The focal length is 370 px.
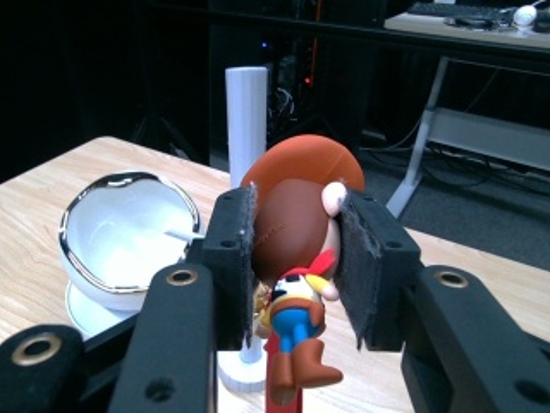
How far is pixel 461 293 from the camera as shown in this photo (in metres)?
0.066

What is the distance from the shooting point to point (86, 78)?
128.8 centimetres

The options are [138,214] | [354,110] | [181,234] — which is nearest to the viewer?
[181,234]

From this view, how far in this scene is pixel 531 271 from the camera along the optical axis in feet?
1.425

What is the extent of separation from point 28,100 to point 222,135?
2.623 feet

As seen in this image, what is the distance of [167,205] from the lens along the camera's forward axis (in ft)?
1.265

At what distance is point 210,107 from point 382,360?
1451 mm

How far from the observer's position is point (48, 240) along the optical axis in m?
0.462

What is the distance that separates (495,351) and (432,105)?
1586mm

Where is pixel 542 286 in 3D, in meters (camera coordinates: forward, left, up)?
(0.417, -0.294, -0.088)

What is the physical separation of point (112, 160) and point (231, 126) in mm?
502

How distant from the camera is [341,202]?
10.1cm

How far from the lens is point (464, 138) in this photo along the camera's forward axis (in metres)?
1.500

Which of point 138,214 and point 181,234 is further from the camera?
point 138,214

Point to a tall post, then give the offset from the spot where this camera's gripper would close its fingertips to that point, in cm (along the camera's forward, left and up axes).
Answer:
(244, 112), offset (7.2, 2.0, 5.3)

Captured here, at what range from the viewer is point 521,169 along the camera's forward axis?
1808 mm

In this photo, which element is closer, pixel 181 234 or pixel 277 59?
pixel 181 234

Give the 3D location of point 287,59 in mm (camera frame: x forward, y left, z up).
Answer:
(1848, -62, 727)
